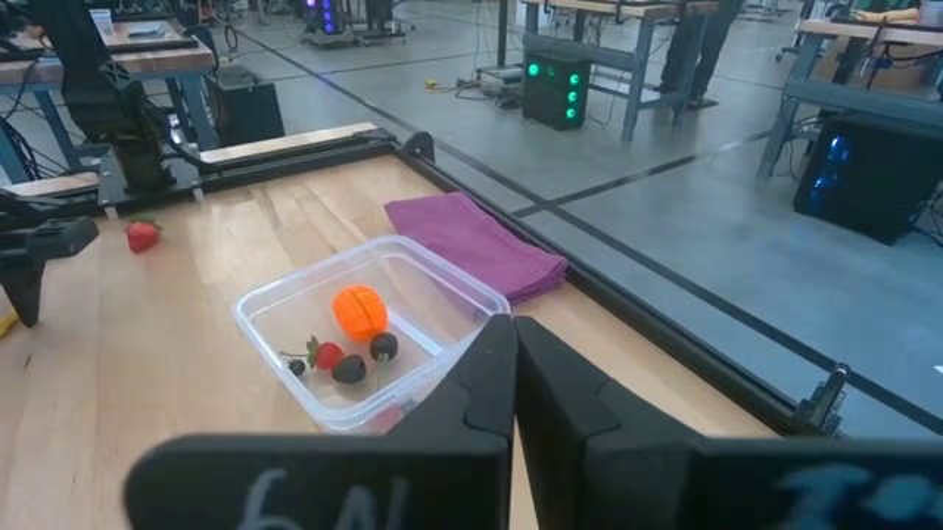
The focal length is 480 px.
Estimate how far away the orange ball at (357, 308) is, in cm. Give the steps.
Actual size ≈ 5.3 cm
Opposite edges: (346, 286), (374, 338)
Apparent size = √((374 - 346)² + (338 - 286)²) = 59 px
Depth = focal length · actual size / apparent size = 480 · 5.3 / 59 = 43.1 cm
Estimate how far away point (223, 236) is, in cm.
59.9
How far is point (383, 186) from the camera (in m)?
0.72
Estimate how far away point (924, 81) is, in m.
2.58
